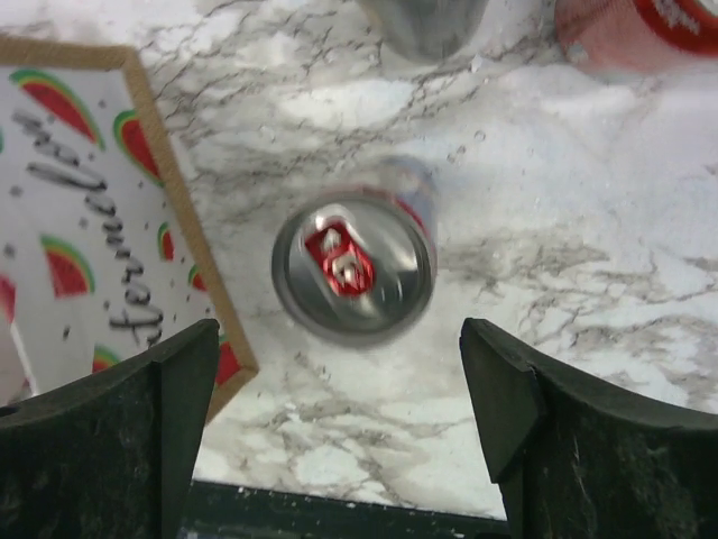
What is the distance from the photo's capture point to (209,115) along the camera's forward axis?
26.2 centimetres

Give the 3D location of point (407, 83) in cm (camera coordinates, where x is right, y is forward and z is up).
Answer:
(2.5, 23.9, 10.2)

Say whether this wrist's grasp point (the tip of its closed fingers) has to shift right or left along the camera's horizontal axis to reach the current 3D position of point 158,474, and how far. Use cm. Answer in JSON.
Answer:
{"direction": "left", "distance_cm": 4.0}

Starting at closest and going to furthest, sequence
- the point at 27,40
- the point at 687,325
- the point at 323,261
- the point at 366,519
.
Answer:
the point at 323,261, the point at 27,40, the point at 687,325, the point at 366,519

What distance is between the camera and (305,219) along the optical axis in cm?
13.3

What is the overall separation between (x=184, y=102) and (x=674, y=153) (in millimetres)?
274

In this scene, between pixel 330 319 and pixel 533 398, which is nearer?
pixel 533 398

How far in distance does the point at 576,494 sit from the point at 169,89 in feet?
0.922

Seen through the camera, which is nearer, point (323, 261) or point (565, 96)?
point (323, 261)

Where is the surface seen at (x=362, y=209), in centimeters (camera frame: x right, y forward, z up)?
(0.1, 13.0, 1.8)

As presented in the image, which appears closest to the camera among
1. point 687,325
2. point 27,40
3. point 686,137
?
point 27,40

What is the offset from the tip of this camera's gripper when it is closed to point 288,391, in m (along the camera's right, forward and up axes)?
(-0.045, 0.170, -0.068)

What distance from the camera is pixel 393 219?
130 millimetres

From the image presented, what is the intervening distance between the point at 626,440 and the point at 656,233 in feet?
0.741

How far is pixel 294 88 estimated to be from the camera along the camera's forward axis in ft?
0.817

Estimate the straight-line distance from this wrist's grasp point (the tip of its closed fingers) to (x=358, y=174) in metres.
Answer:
0.133

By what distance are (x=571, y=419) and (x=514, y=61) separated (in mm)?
206

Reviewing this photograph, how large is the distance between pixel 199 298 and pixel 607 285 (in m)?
0.253

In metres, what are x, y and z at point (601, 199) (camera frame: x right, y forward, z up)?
(0.133, 0.241, 0.040)

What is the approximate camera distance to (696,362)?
26.3 centimetres

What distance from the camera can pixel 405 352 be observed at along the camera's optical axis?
0.961 feet

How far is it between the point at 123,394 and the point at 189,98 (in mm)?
223

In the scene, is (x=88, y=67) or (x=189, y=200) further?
(x=189, y=200)

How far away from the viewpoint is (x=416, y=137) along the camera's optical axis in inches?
9.73

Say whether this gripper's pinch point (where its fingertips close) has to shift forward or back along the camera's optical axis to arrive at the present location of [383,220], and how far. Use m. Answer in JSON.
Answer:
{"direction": "back", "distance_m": 0.019}

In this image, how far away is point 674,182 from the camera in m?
0.232

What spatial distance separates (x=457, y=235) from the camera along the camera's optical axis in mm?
262
